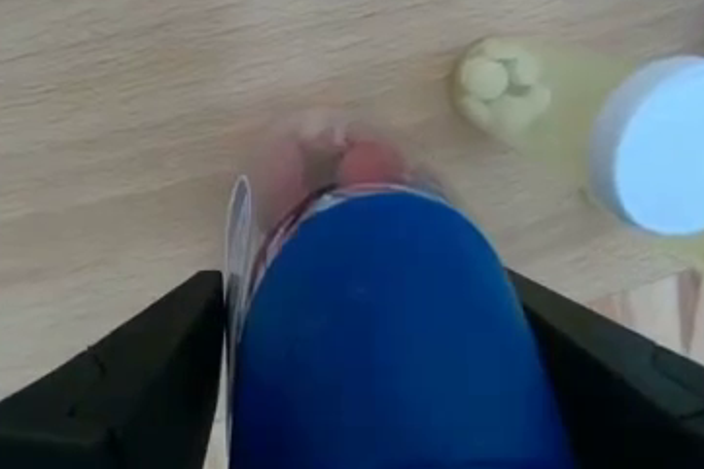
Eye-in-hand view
To line the hand up with the white cap near column 681, row 139, how far left or right, and how far up or down? Answer in cm.

Needs 4.5 cm right and 3.1 cm up to point at the white cap near column 681, row 139.

distance camera the wider blue bottle near column 401, row 438
Answer in cm.

About 6.4 cm.

